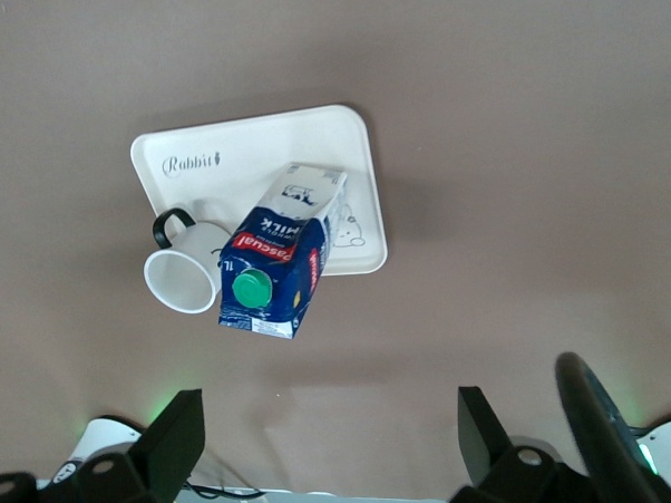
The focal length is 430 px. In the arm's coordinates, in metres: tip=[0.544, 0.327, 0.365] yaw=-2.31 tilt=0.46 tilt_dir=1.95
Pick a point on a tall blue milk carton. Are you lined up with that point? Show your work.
Tall blue milk carton: at (273, 258)
Spot straight below the gripper: (416, 124)
Offset right in the image ≈ -0.099 m
Offset up in the image ≈ -0.065 m
Image right, in the arm's axes = (cos(yaw), sin(yaw)) = (cos(-2.31), sin(-2.31)) = (-0.674, -0.739)
Image up, in the arm's axes = (-sin(yaw), cos(yaw)) = (0.739, -0.674)
Move = offset right · image right + offset up · image up = -0.099 · (-0.674, -0.739) + (-0.065) · (0.739, -0.674) = (0.019, 0.117) m
Goal = tip + move = (0.544, 0.327) + (0.019, 0.117) = (0.563, 0.444) m
Distance to move = √(0.019² + 0.117²) = 0.119 m
Lined up (within 0.02 m)? 0.119 ≥ 0.02, so no
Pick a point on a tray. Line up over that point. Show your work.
Tray: at (212, 171)
Spot straight below the gripper: (416, 124)
Offset right in the image ≈ -0.253 m
Offset up in the image ≈ -0.070 m
Image right, in the arm's axes = (cos(yaw), sin(yaw)) = (cos(-2.31), sin(-2.31)) = (-0.674, -0.739)
Image up, in the arm's axes = (-sin(yaw), cos(yaw)) = (0.739, -0.674)
Move = offset right · image right + offset up · image up = -0.253 · (-0.674, -0.739) + (-0.070) · (0.739, -0.674) = (0.119, 0.234) m
Goal = tip + move = (0.544, 0.327) + (0.119, 0.234) = (0.663, 0.561) m
Distance to move = √(0.119² + 0.234²) = 0.263 m
Lined up already (within 0.02 m)? 0.263 ≥ 0.02, so no
